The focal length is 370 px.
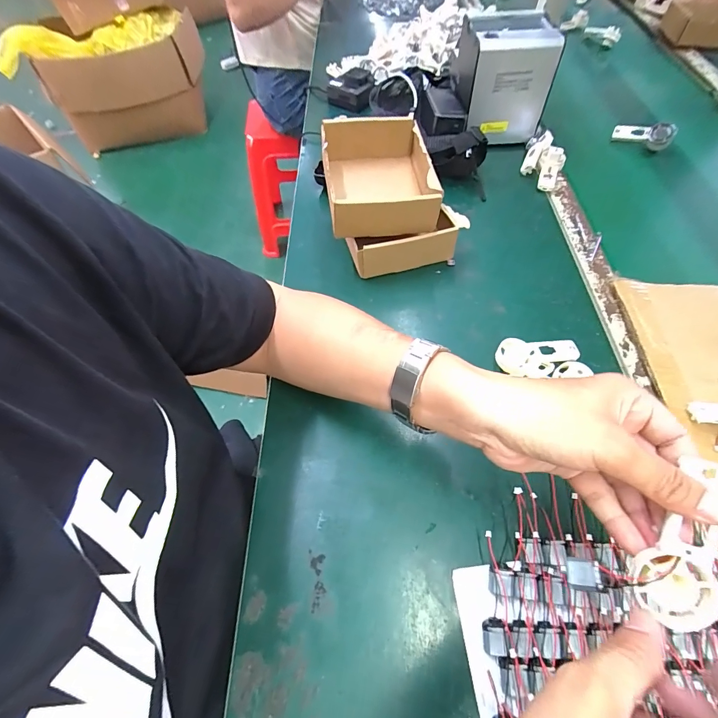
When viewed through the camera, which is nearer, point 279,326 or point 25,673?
point 25,673

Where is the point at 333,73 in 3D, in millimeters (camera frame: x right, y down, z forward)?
(-53, -606, 808)

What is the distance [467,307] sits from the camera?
0.47 meters

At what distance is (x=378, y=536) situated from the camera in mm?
333

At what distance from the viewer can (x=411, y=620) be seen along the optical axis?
0.30m

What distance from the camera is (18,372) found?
17.7 centimetres

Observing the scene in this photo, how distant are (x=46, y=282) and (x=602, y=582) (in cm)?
35.7

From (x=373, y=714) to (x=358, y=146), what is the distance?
2.107ft

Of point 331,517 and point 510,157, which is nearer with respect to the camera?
point 331,517

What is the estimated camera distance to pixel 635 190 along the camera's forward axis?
0.66m

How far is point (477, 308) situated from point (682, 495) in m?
0.31

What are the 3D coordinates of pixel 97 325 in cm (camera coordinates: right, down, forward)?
(-15.1, -1.9, 21.9)

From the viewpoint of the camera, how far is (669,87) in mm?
849

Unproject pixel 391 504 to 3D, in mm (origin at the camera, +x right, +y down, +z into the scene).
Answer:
(31, 139, 347)

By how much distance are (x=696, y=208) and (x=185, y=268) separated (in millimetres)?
809

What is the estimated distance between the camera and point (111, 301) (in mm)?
226

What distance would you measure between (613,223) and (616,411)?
59.2 centimetres

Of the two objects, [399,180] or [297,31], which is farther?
[297,31]

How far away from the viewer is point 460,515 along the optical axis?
1.102 feet

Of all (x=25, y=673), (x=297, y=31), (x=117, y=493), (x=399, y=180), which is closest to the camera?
(x=25, y=673)

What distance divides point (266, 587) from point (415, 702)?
14.6 centimetres

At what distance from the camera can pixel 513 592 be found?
288mm

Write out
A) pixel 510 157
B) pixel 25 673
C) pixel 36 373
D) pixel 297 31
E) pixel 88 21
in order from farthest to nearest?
pixel 88 21 > pixel 297 31 > pixel 510 157 > pixel 36 373 > pixel 25 673
